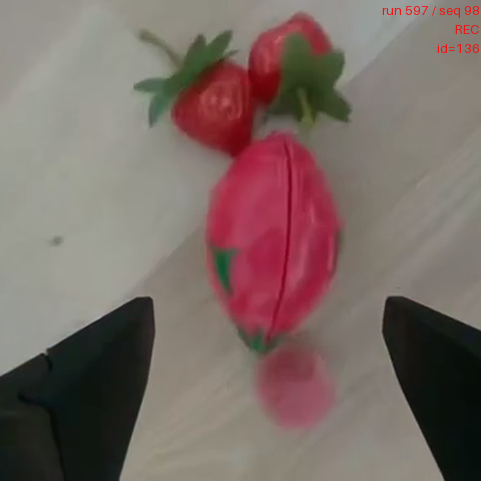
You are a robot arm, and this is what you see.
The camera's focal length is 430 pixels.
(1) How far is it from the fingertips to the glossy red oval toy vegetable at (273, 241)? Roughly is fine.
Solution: about 32 millimeters
